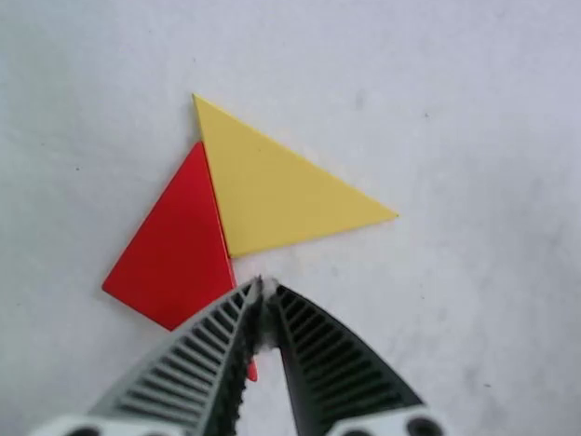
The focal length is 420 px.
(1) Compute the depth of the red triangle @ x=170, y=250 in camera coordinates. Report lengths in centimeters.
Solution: 15.8 cm
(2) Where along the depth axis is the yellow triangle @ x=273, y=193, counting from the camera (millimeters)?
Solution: 156 mm
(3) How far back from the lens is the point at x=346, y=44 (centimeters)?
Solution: 16.3 cm
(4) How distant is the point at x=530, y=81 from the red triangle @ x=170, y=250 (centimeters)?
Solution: 15.1 cm
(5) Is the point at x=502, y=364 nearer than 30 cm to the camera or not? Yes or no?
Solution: yes
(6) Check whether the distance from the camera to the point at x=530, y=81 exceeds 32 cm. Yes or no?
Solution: no
